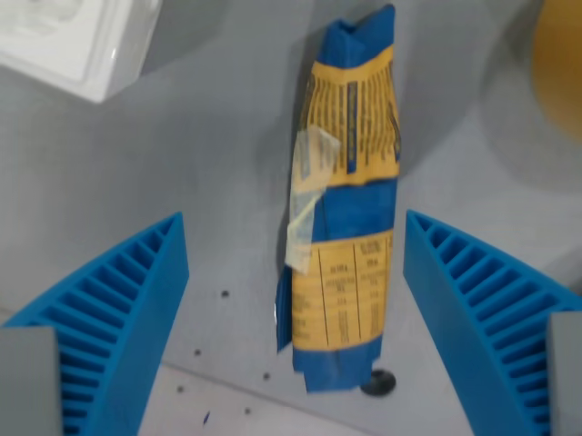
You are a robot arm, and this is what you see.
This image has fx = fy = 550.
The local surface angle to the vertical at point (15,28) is 34°.
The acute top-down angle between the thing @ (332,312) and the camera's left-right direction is 89°.
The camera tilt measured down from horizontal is 65°.
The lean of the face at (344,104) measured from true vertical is 74°.
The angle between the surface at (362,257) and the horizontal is 12°.
